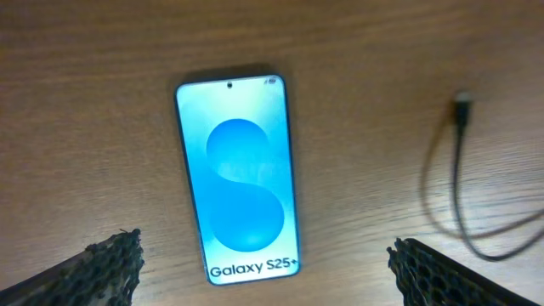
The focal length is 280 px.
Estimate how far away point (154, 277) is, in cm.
22.3
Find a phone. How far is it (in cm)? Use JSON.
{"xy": [233, 117], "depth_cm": 19.2}
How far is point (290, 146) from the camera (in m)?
0.20
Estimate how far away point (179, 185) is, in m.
0.21
